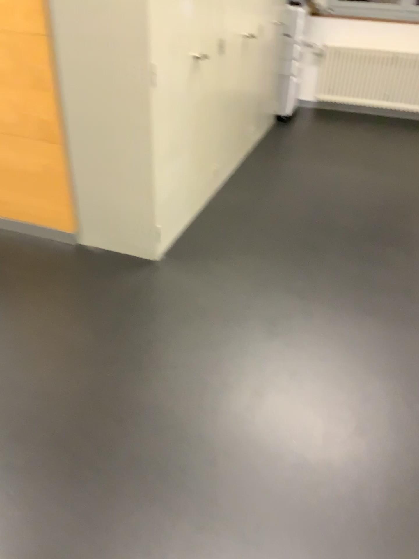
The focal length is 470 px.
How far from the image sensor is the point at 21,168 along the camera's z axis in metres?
2.58

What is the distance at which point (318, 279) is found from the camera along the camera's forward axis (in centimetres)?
251

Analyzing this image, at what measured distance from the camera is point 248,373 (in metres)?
1.90

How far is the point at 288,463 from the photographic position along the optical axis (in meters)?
1.56

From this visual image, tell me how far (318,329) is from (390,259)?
0.85m

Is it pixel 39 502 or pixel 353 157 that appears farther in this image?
pixel 353 157

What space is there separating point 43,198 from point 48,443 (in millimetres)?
1506

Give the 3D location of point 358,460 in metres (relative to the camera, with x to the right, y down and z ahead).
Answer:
(0.50, 0.63, 1.58)

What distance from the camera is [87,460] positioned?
153 centimetres

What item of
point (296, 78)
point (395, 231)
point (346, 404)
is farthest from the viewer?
point (296, 78)

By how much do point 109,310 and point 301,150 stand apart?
9.11 feet

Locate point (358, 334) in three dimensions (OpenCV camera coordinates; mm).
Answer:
(685, 278, 2143)

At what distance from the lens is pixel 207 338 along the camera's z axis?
2.07 metres

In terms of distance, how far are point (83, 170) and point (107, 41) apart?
66cm

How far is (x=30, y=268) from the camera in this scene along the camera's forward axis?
8.19 feet

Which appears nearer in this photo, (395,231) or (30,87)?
(30,87)

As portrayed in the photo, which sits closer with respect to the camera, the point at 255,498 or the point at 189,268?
the point at 255,498

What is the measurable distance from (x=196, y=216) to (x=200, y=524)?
199cm

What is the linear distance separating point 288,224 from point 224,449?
1.77 metres

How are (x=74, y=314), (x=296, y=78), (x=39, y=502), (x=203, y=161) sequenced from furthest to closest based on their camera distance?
(x=296, y=78) → (x=203, y=161) → (x=74, y=314) → (x=39, y=502)

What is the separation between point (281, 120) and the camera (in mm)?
4965

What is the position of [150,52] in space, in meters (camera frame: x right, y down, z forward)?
(-0.25, -0.94, 1.99)

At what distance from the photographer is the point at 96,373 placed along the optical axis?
186 cm
